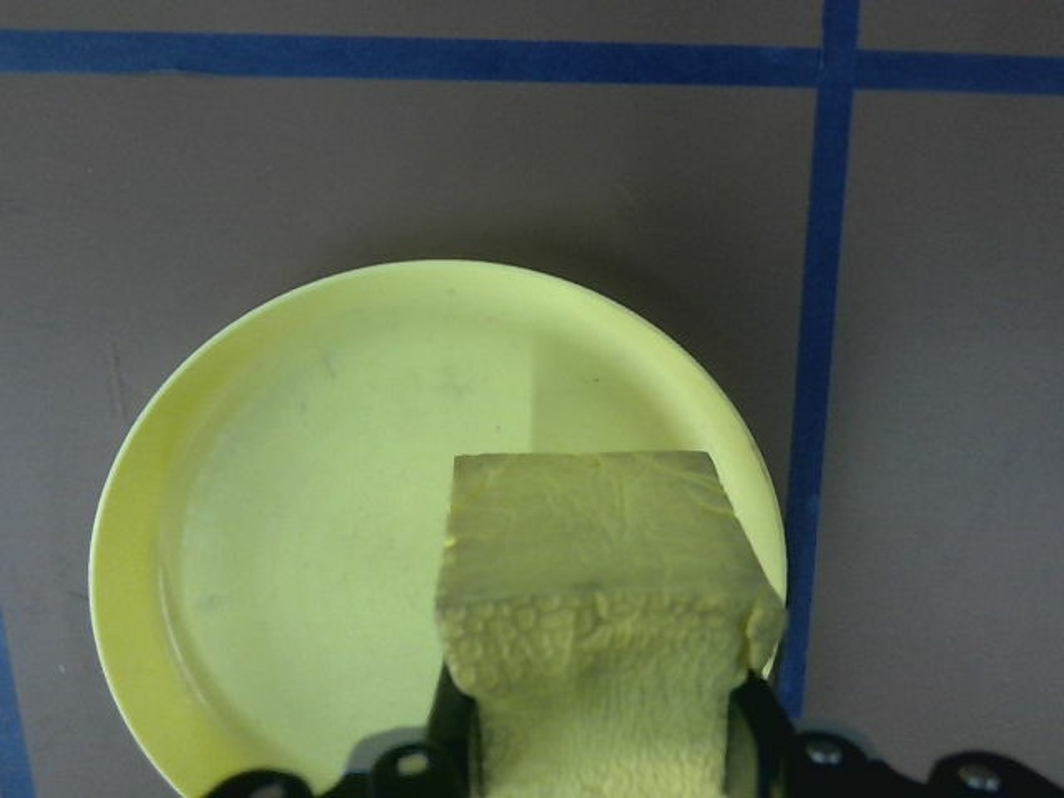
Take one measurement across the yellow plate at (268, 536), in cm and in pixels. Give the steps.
Actual size ≈ 16.9 cm
Edge pixels: (95, 629), (704, 371)
Size in the image = √((704 − 95)² + (629 − 371)²) = 661 px
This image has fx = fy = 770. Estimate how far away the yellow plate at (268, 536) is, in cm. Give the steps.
Depth = focal length × actual size / size in the image = 770 × 16.9 / 661 = 19.7 cm
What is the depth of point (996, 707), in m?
0.250
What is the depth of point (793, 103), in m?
0.201
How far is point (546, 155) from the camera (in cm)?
19.9
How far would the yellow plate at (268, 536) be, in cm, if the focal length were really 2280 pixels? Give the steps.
Depth = focal length × actual size / size in the image = 2280 × 16.9 / 661 = 58.3 cm
